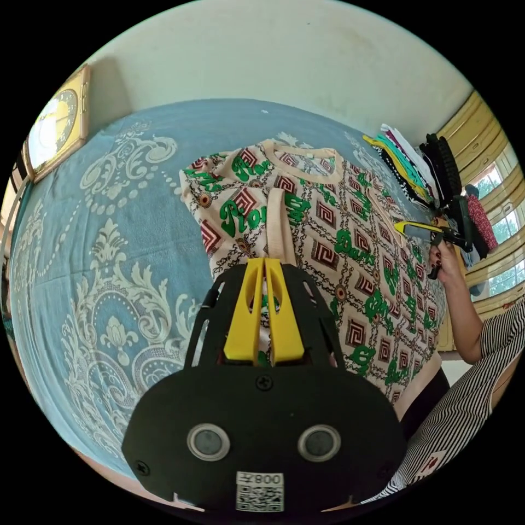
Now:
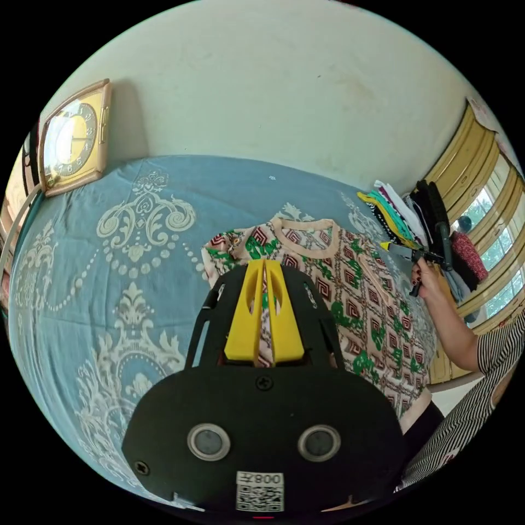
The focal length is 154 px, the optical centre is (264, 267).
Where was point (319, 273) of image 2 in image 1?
[321, 197]
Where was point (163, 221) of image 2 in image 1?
[143, 158]
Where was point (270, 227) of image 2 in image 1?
[260, 148]
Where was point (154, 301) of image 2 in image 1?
[128, 231]
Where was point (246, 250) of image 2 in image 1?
[232, 170]
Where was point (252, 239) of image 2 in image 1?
[239, 159]
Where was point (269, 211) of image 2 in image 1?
[259, 136]
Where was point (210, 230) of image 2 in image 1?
[192, 156]
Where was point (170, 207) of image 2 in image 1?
[151, 145]
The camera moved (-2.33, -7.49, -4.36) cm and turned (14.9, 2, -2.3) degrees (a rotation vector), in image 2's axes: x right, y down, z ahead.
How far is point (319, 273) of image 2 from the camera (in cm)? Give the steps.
Match in image 1: (321, 197)
Lens distortion: too large to triangulate
Depth by eye ≈ 35.7 cm
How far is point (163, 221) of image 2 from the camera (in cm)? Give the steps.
Match in image 1: (143, 158)
Lens distortion: too large to triangulate
Depth by eye ≈ 30.0 cm
